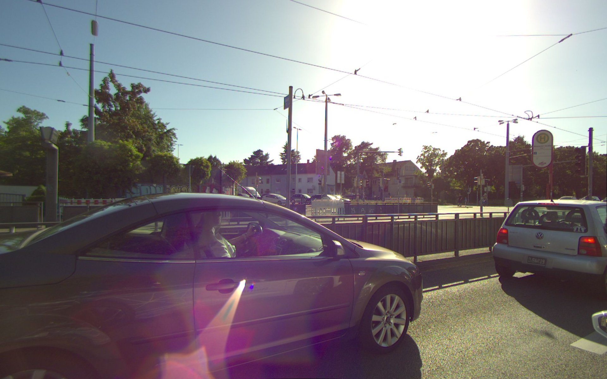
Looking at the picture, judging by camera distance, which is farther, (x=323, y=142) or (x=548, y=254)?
(x=323, y=142)

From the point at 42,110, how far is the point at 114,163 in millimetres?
27806

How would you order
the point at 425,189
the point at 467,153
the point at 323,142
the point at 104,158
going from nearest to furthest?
the point at 104,158
the point at 323,142
the point at 467,153
the point at 425,189

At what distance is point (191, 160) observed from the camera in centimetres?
2409

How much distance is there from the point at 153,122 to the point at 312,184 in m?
41.4

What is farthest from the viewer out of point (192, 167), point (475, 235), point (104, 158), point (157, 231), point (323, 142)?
point (323, 142)

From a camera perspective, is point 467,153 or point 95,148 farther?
point 467,153

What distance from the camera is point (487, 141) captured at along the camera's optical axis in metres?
77.9

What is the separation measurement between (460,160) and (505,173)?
759 inches

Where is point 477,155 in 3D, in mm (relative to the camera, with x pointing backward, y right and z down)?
(-65811, 36297, -7327)

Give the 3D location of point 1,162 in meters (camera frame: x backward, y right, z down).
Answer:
(-32.31, -31.57, -2.93)

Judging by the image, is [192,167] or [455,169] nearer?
[192,167]

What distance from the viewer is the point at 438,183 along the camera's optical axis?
6096 cm

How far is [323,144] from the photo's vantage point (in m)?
34.9

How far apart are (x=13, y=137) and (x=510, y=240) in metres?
47.2

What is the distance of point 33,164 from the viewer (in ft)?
123

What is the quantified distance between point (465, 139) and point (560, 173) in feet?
78.4

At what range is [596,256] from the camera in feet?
15.1

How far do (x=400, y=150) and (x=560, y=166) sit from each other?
2228 inches

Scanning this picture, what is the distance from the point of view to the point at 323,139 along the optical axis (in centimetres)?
3479

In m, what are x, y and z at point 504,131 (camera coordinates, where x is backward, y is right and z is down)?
(-48.80, 31.14, -9.05)

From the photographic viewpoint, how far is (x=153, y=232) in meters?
3.21

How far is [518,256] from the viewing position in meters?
5.34
